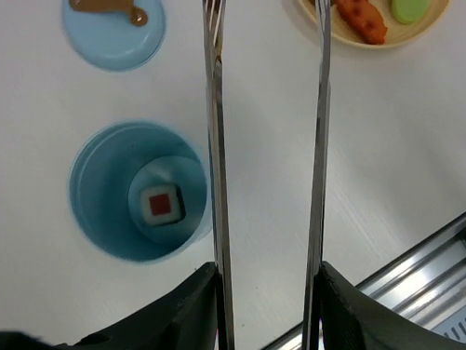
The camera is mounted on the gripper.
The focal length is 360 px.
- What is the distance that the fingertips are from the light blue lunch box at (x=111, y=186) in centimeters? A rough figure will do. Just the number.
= 25
